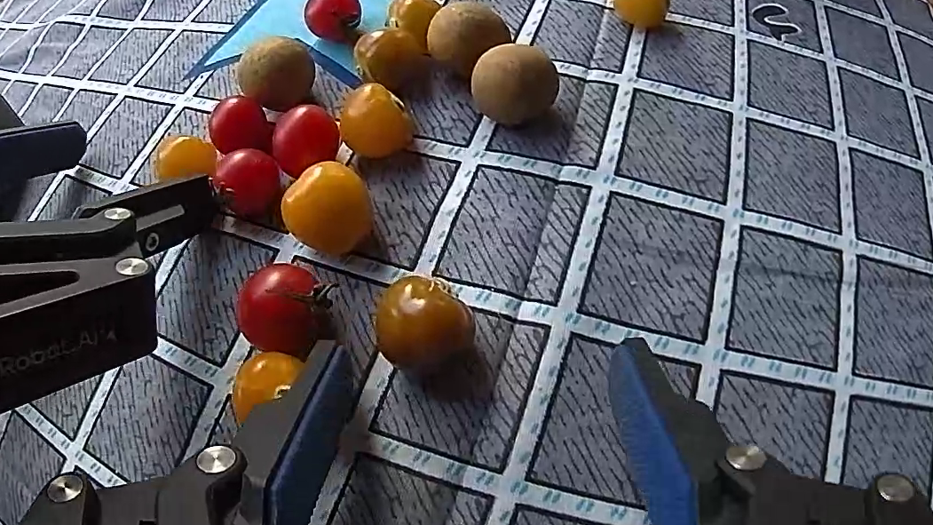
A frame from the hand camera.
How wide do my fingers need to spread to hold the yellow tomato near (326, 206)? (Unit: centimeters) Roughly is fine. The true width of the yellow tomato near (326, 206) is 2 cm.
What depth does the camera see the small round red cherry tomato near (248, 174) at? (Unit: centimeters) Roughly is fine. From the viewpoint of this photo, the small round red cherry tomato near (248, 174) is 15 cm away.
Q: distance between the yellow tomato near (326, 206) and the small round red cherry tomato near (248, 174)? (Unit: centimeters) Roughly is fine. The real-world distance between the yellow tomato near (326, 206) and the small round red cherry tomato near (248, 174) is approximately 3 cm.
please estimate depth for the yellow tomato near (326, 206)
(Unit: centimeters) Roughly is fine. Measured from the camera, the yellow tomato near (326, 206) is 13 cm away.
